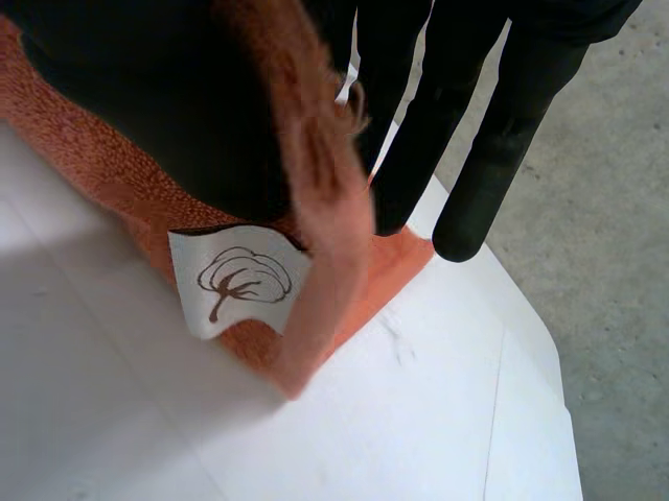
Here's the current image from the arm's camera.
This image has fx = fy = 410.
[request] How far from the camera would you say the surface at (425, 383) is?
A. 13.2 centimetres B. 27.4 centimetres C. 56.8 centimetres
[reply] B
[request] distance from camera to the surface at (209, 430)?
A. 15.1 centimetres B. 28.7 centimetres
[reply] A
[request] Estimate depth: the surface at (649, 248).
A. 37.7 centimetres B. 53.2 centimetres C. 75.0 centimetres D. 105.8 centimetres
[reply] B
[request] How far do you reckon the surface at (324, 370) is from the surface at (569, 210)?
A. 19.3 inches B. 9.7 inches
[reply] A
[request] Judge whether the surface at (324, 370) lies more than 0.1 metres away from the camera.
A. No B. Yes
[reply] B
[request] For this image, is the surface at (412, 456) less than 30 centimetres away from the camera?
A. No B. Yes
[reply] B
